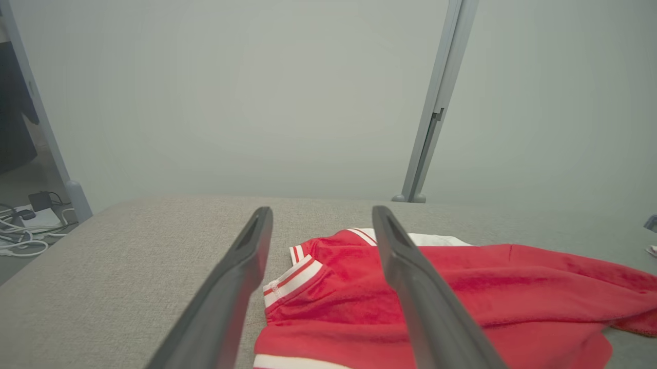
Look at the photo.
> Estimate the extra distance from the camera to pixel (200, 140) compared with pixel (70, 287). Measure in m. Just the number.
0.417
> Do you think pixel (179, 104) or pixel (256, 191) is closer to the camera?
pixel (179, 104)
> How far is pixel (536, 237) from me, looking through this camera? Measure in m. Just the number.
0.391
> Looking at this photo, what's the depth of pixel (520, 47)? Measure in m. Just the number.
0.602
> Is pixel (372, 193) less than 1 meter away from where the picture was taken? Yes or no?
Yes
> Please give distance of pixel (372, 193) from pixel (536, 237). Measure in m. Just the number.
0.438
